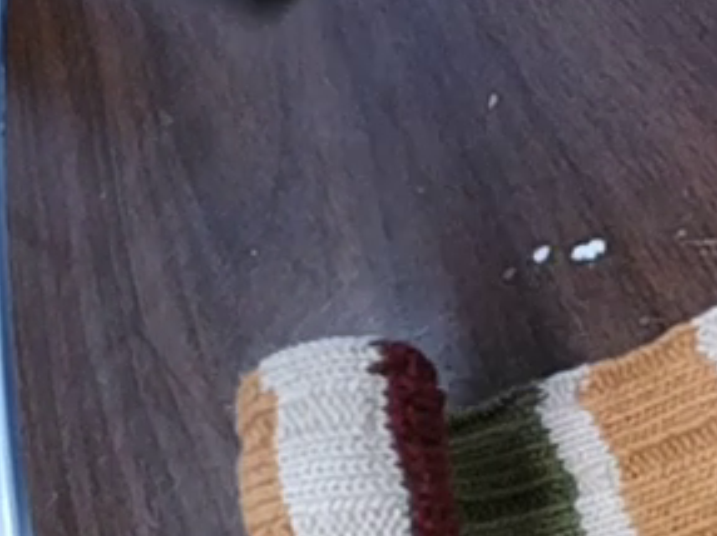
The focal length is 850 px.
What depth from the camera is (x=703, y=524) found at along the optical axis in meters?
0.081

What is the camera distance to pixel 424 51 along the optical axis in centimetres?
13.5

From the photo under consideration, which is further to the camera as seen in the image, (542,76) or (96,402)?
(96,402)

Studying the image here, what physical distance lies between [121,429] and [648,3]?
0.374ft

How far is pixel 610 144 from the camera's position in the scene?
108mm

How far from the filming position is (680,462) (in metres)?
0.086

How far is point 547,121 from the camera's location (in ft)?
0.380

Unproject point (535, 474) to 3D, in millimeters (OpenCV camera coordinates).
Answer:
(20, 24, 94)

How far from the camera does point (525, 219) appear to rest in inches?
4.44

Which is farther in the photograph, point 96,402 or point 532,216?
point 96,402

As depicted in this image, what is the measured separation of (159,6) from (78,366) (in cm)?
8.8

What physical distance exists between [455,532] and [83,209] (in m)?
0.129

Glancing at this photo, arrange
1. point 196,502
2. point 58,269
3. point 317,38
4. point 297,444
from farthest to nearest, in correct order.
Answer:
point 58,269, point 317,38, point 196,502, point 297,444

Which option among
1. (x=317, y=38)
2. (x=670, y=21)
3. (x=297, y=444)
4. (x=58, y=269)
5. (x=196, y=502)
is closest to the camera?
(x=297, y=444)

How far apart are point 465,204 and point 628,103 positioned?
0.027m

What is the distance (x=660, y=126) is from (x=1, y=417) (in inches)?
5.83

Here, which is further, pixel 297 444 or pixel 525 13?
pixel 525 13

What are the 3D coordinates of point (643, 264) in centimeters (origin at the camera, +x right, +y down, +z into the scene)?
(3.5, 0.0, 10.0)

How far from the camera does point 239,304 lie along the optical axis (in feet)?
0.462

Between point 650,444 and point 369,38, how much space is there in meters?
0.087

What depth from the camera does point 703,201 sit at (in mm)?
98

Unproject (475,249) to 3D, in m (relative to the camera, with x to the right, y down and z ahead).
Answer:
(0.016, -0.003, 0.116)

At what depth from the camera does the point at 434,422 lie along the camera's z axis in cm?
8.8
